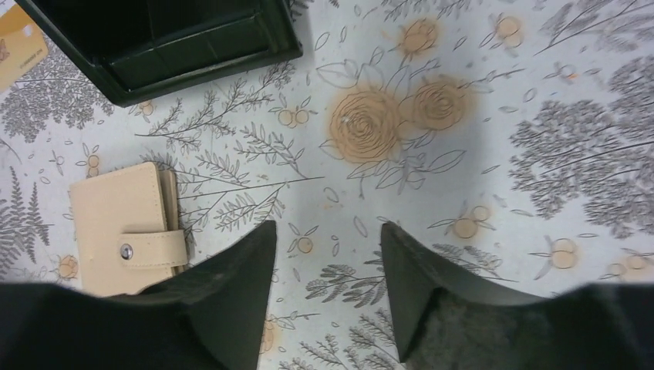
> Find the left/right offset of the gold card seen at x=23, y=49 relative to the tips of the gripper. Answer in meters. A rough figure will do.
left 0.24
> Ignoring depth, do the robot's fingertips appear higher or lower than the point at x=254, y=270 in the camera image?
higher
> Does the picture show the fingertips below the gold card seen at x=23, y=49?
yes
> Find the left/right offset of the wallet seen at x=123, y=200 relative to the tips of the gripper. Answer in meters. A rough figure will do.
left 0.13
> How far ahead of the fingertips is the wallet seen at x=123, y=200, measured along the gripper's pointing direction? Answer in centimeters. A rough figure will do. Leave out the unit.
5
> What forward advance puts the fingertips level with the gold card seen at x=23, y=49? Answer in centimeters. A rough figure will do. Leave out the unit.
17
